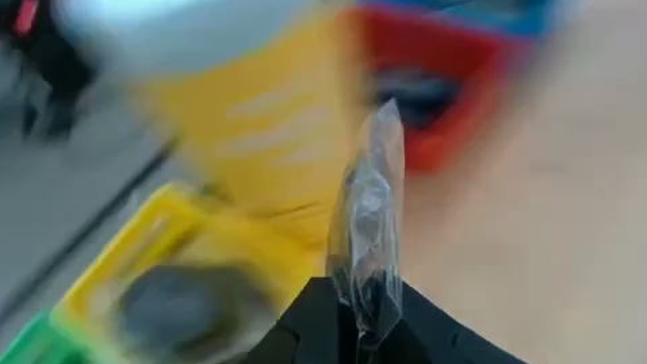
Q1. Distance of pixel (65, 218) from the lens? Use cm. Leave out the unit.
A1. 150.7

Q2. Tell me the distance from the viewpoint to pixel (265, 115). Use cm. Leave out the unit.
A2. 19.7

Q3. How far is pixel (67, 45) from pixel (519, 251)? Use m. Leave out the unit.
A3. 2.003

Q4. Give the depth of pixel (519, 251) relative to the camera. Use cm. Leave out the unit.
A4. 28.4

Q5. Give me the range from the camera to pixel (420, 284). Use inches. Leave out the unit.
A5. 11.3

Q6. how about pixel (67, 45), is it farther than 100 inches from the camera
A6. No.

